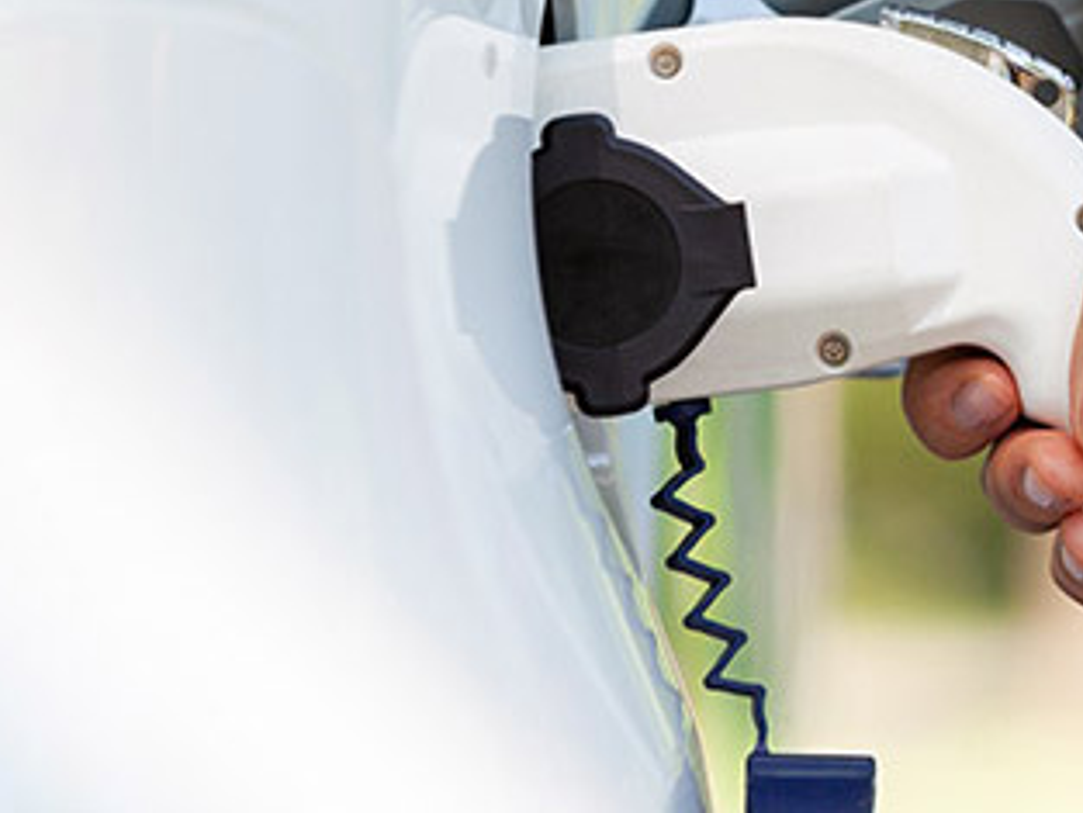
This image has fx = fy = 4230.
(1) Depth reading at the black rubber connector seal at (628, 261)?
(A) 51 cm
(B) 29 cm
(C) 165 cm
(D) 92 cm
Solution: (D)
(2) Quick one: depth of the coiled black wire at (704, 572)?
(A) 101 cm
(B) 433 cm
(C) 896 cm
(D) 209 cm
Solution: (A)
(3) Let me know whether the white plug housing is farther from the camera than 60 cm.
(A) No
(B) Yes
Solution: (B)
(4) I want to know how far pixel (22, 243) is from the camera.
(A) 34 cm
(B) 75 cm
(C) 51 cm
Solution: (B)
